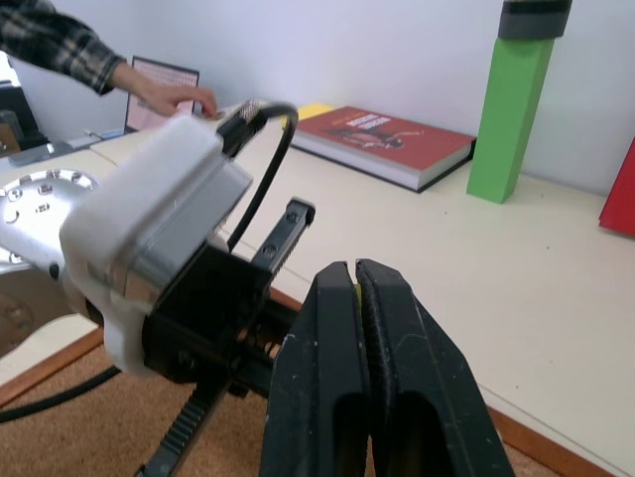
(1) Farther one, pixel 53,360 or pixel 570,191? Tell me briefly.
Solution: I'd go with pixel 570,191.
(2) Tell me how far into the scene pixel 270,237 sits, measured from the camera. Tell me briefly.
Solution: Approximately 7.0 inches.
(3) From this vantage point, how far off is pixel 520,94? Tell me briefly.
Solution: Roughly 17.5 inches from the viewpoint.
